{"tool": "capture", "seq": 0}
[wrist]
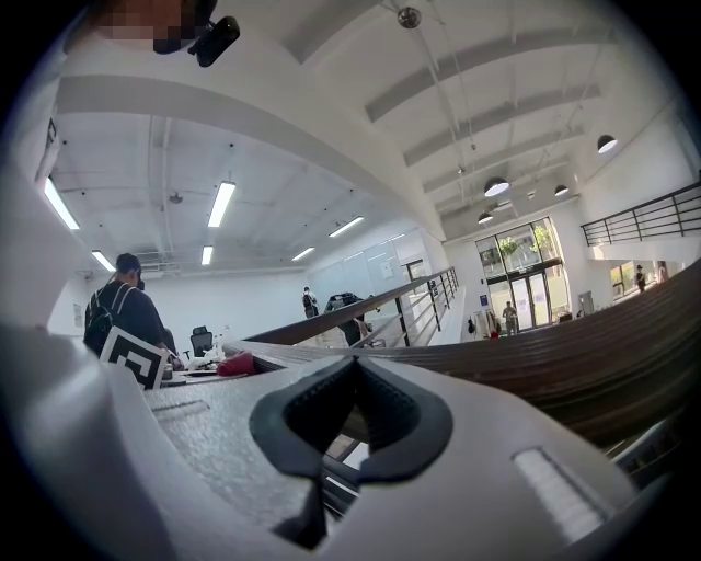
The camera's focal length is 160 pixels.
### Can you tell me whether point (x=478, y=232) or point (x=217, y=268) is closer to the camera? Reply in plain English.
Point (x=217, y=268) sits closer.

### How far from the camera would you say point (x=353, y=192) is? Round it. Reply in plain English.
13 ft, roughly.

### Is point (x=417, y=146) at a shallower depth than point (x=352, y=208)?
Yes

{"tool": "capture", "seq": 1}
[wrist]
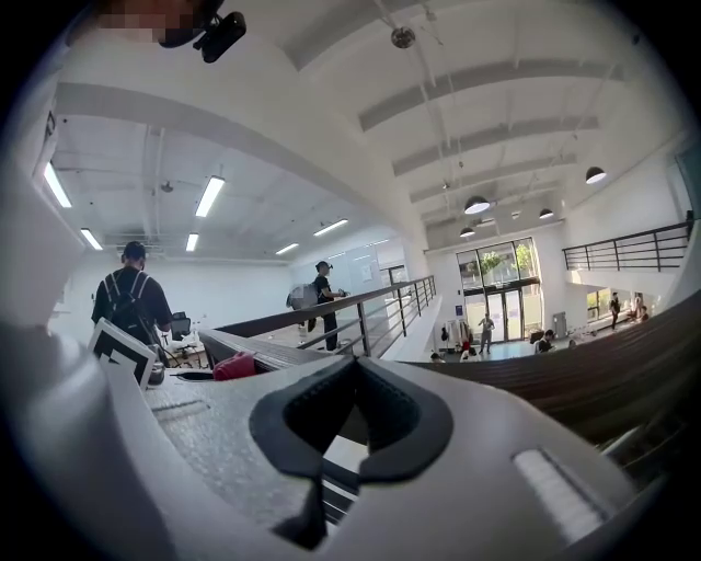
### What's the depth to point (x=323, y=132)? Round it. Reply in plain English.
Its depth is about 4 ft.

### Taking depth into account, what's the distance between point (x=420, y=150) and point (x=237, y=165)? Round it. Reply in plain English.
The distance is about 12 ft.

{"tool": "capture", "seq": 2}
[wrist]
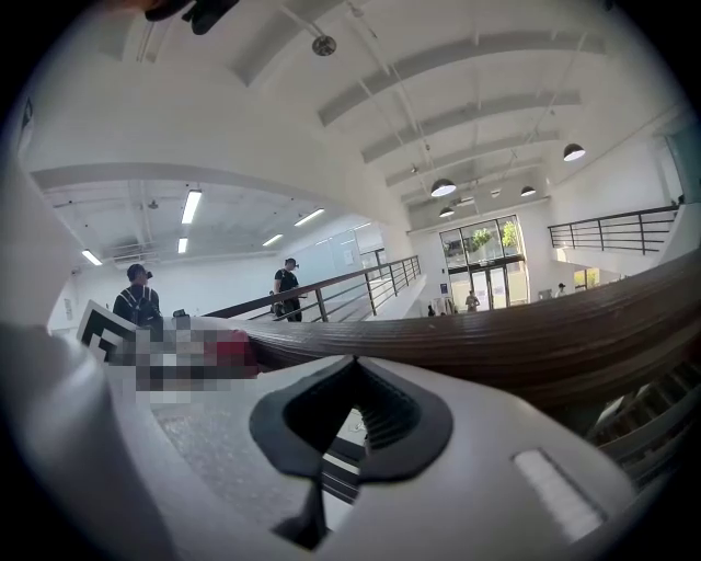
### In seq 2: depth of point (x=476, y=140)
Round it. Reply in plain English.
Looks like 9 ft.

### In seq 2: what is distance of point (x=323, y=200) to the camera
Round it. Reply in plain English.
Roughly 7 ft.

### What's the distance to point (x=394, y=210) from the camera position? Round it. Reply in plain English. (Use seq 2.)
Approximately 16 ft.

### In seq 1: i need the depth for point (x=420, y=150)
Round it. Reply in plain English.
I'd say 10 ft.

